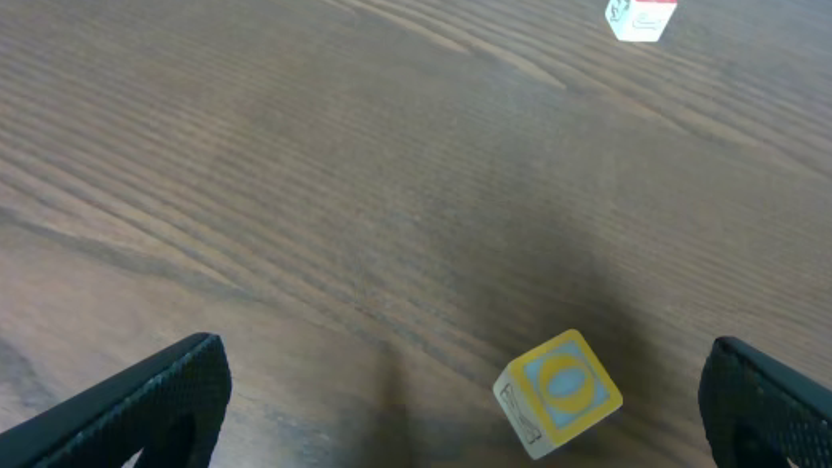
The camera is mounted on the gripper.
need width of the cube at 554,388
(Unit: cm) About 3.8 cm
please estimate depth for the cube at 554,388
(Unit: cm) About 17.0 cm
